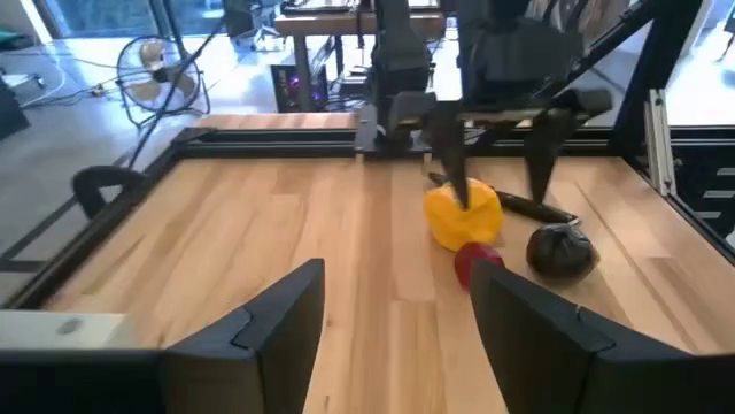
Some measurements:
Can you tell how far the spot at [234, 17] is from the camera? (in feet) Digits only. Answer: 12.7
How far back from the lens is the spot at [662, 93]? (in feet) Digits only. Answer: 1.7
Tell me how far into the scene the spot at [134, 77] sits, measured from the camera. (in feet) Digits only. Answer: 9.1
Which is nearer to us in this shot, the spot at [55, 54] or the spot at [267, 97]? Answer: spot at [267, 97]
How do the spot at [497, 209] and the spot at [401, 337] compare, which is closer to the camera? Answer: spot at [401, 337]
